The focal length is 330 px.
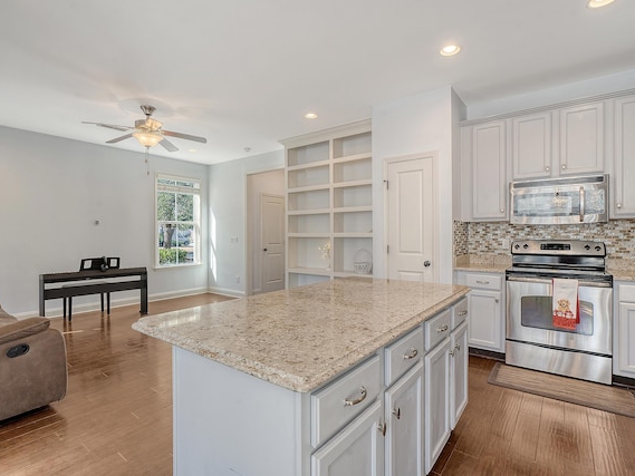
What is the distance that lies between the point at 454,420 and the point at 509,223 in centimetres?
240

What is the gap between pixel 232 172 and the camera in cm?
664

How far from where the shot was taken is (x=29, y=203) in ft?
16.1

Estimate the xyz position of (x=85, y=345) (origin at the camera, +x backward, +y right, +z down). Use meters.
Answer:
(-3.87, -2.64, 1.22)

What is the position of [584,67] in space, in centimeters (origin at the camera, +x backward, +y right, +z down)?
(-294, 241, -154)

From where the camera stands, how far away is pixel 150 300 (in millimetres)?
6171

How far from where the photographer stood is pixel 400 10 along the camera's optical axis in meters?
2.19

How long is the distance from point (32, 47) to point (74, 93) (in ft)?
2.96

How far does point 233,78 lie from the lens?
3.19 m

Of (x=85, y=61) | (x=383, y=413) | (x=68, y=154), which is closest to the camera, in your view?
(x=383, y=413)

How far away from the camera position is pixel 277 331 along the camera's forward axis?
1.26 meters

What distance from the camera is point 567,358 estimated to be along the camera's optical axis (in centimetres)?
289

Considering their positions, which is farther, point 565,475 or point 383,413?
point 565,475

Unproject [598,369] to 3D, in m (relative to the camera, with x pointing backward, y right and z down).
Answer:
(-2.77, 2.40, 1.12)

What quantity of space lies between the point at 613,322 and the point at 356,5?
3.18 m

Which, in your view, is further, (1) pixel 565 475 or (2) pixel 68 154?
(2) pixel 68 154

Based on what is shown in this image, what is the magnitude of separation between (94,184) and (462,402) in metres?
6.00

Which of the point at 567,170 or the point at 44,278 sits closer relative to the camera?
the point at 567,170

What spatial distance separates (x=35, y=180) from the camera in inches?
195

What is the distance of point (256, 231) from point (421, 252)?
3.74 metres

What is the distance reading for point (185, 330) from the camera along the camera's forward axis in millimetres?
1251

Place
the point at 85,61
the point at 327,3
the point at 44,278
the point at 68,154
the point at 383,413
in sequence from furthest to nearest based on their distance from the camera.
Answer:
the point at 68,154
the point at 44,278
the point at 85,61
the point at 327,3
the point at 383,413

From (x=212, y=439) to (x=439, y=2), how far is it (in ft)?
8.74
